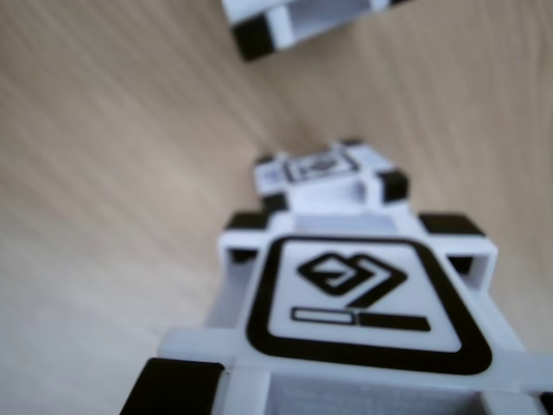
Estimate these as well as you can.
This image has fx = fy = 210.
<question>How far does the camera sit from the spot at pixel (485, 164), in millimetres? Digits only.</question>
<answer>142</answer>
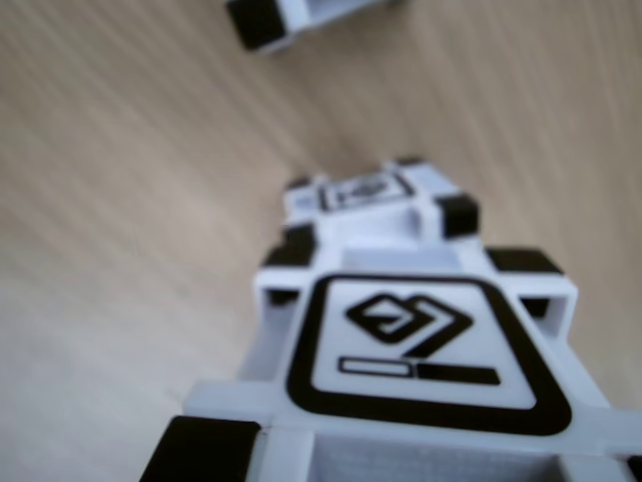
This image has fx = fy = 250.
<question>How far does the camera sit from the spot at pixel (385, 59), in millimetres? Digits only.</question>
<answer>100</answer>
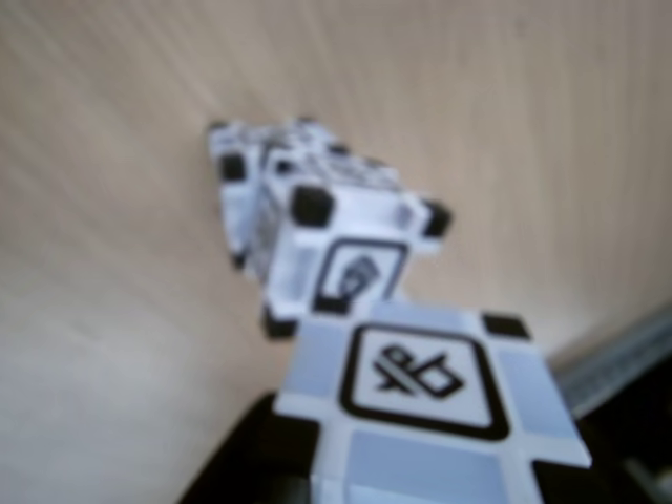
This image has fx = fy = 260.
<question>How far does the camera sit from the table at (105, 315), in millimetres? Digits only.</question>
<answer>218</answer>
